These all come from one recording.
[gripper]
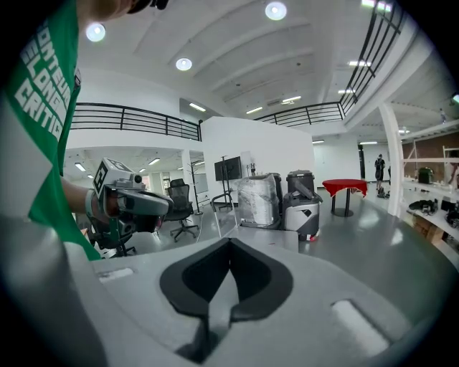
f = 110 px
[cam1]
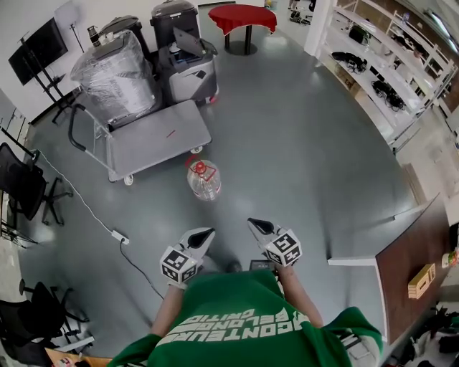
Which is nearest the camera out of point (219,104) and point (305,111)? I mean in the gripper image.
Point (305,111), I think.

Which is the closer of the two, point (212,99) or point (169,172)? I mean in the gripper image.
Point (212,99) is nearer.

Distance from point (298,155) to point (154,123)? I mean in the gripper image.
roughly 4.47 m

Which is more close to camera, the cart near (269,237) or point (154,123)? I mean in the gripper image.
The cart near (269,237) is in front.

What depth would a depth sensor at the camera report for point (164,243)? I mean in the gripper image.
Its depth is about 1.76 m.

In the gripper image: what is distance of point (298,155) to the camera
Looks like 2.54 m.

